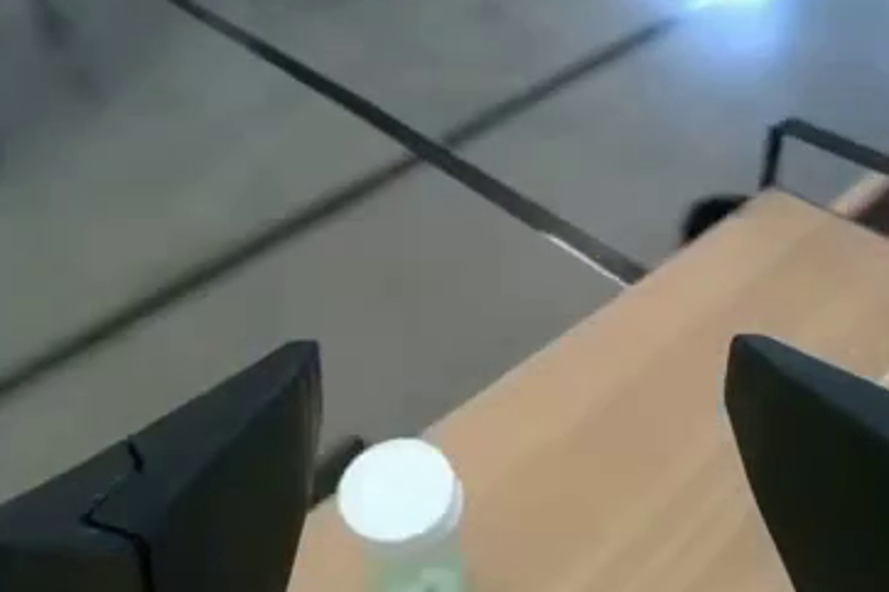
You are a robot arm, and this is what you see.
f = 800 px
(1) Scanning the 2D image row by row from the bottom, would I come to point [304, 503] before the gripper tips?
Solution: Yes.
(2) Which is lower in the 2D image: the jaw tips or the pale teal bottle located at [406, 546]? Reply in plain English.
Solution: In the 2D image, the pale teal bottle located at [406, 546] appears lower than the jaw tips.
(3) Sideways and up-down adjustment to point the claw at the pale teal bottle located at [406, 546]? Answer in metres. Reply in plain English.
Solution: I'd say 0.020m to the left and 0.064m down.
